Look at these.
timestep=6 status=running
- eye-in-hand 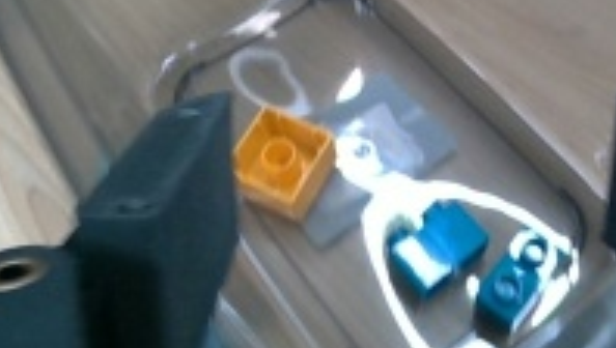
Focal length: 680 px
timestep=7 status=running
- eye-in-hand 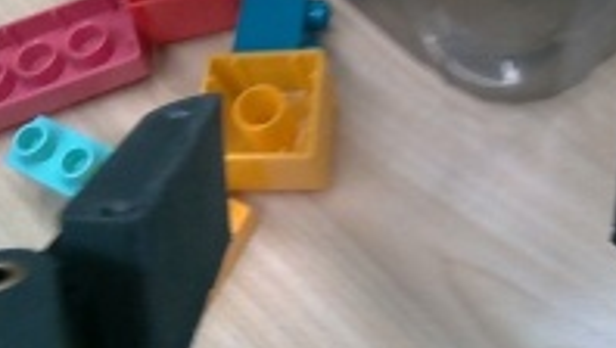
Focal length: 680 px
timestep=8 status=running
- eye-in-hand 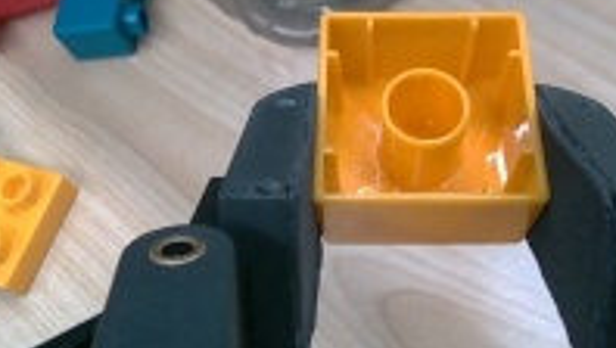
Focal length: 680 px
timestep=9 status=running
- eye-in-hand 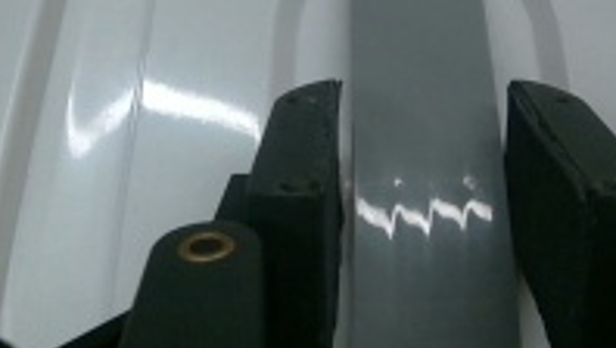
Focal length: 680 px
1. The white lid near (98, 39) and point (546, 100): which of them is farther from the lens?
The white lid near (98, 39)
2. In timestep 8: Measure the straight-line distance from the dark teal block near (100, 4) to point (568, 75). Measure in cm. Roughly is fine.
14 cm
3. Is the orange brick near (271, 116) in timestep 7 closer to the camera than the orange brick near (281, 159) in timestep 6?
Yes
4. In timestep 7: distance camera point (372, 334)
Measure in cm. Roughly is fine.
16 cm
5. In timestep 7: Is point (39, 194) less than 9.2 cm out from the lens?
No
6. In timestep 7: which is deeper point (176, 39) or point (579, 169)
Point (176, 39)
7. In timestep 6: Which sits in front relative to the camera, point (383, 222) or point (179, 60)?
Point (383, 222)
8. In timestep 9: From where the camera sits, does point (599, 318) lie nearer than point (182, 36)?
Yes
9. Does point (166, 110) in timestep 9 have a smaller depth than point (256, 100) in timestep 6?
Yes
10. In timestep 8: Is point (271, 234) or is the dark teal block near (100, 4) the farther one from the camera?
The dark teal block near (100, 4)
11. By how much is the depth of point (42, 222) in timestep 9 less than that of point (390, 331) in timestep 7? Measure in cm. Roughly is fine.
4 cm
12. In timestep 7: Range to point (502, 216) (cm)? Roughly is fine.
17 cm
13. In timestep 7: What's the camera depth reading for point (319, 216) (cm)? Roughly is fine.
18 cm
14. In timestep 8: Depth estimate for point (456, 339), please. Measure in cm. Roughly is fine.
16 cm
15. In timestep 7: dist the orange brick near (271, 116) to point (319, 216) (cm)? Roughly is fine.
3 cm
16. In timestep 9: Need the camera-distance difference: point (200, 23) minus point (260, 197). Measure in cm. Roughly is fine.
6 cm
